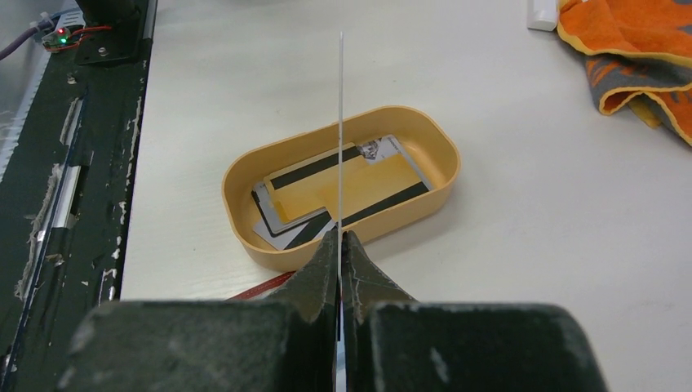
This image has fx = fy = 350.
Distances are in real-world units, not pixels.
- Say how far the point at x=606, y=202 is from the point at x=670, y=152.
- The estimated distance from the point at x=670, y=152 to the point at x=606, y=202 is 10 centimetres.
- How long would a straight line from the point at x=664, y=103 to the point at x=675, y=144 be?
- The point at x=664, y=103 and the point at x=675, y=144 sit about 4 centimetres from each other.
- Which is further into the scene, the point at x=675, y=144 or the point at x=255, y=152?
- Of the point at x=675, y=144 and the point at x=255, y=152, the camera is farther from the point at x=675, y=144.
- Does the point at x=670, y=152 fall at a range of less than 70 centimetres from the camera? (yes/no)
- yes
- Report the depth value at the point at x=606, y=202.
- The camera depth at the point at x=606, y=202 is 31 centimetres.
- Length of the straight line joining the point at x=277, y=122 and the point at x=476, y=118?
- Taking depth into account, the point at x=277, y=122 and the point at x=476, y=118 are 21 centimetres apart.
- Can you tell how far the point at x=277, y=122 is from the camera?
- The distance from the camera to the point at x=277, y=122 is 37 centimetres.
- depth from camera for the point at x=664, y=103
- The camera is separated from the point at x=664, y=103 by 34 centimetres.
